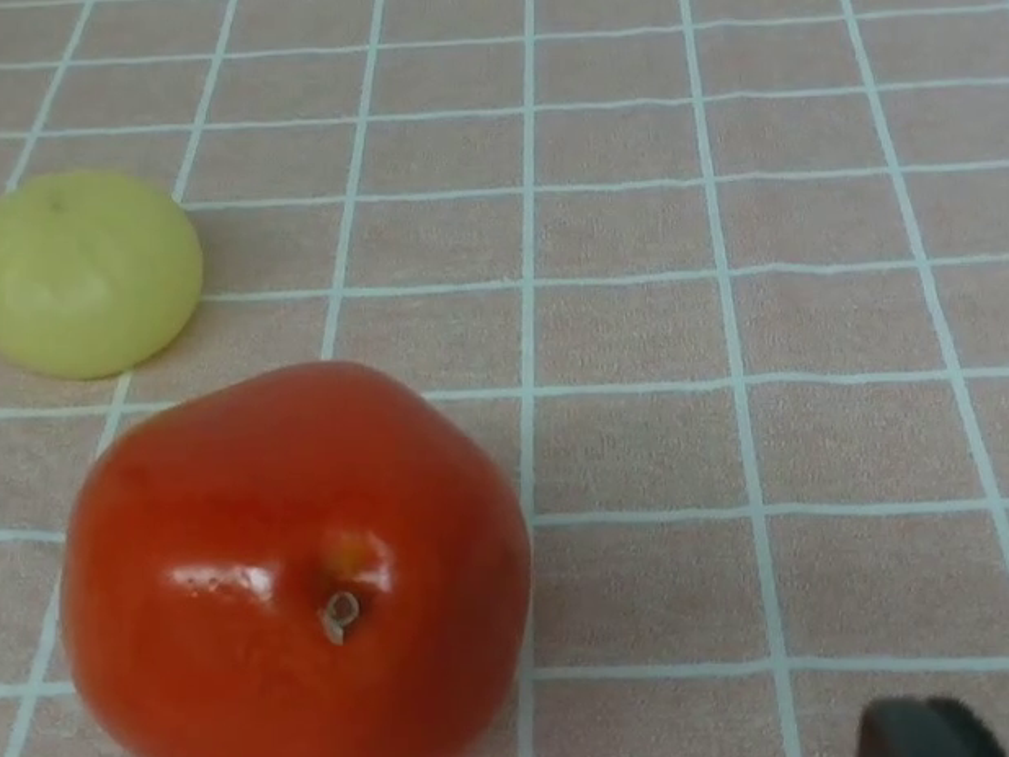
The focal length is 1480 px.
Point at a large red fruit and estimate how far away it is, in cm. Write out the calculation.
Location: (297, 527)
Edges: (78, 691), (513, 497)
Span in pixels = √((513 - 78)² + (691 - 497)²) = 476 px
Actual span ≈ 7.7 cm
Distance = focal length × actual span / span in pixels = 1480 × 7.7 / 476 = 23.9 cm
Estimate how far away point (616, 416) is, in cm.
33.6
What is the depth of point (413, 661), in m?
0.225
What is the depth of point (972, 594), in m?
0.293
